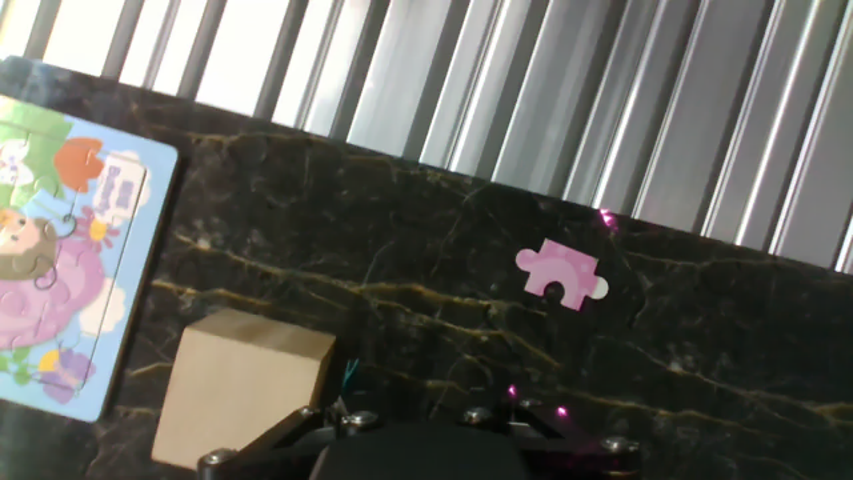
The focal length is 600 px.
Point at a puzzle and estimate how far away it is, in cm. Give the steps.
Pixel: (84, 172)
Opposite edges: (8, 399), (90, 122)
Span in the image = √((90 − 8)² + (399 − 122)²) = 289 px
Actual span ≈ 14.9 cm
Distance from the camera = focal length × actual span / span in the image = 600 × 14.9 / 289 = 30.9 cm
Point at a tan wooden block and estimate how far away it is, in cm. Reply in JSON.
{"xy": [253, 359], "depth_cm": 25.8}
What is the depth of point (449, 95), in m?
0.32
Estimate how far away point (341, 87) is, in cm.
32.0
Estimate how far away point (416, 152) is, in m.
0.32
